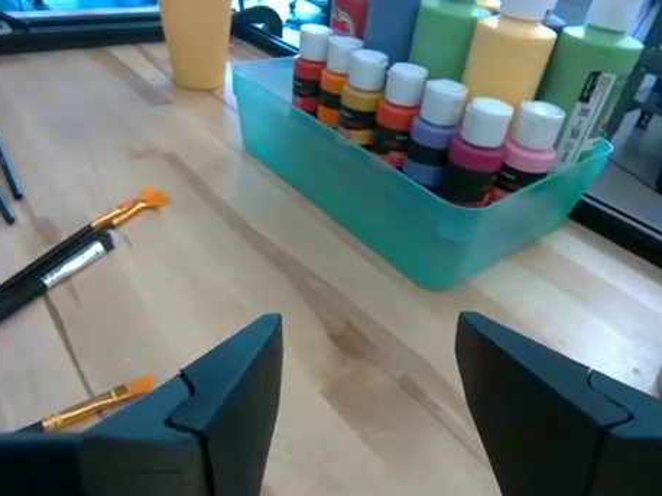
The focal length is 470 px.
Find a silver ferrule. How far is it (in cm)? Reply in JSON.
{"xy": [96, 250], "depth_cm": 28.4}
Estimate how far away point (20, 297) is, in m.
0.247
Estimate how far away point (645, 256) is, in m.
0.348
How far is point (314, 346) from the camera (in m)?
0.250
